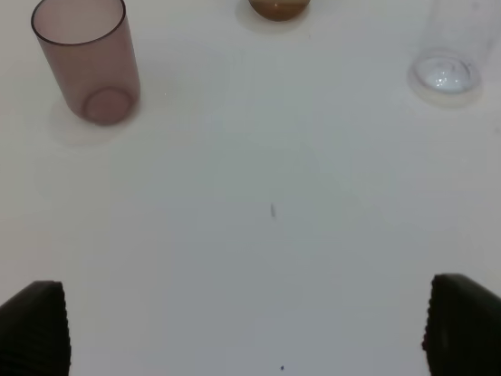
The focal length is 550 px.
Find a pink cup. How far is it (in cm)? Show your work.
Position in the image: (87, 52)
Edges: (53, 72), (131, 36)
Apparent span = √((131 - 53)² + (72 - 36)²) = 86 px
True span ≈ 6.0 cm
Depth = focal length · true span / apparent span = 550 · 6.0 / 86 = 38.4 cm
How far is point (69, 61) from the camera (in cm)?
37.4
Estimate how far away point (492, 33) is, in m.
0.413
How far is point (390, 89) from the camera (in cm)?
45.5
